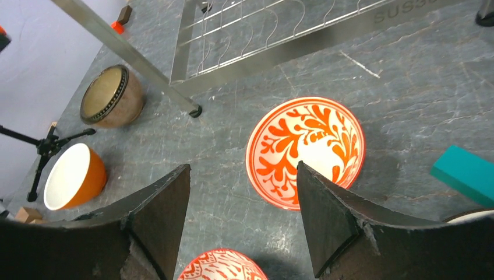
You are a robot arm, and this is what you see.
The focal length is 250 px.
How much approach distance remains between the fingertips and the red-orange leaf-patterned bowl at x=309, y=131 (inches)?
4
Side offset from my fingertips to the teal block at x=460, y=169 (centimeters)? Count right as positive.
17
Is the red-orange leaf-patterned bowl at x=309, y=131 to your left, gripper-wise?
Nope
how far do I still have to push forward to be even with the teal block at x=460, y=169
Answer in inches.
1
